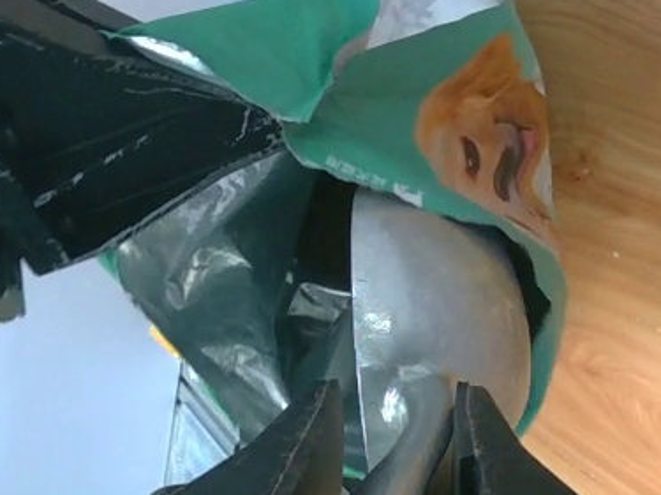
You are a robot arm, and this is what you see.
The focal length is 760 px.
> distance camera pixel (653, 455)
Approximately 14.2 inches.
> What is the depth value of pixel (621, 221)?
Approximately 15.2 inches.
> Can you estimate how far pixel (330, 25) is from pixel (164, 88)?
Approximately 1.9 inches.
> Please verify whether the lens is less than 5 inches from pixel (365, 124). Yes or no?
No.
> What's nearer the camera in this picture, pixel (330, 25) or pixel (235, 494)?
Pixel (235, 494).
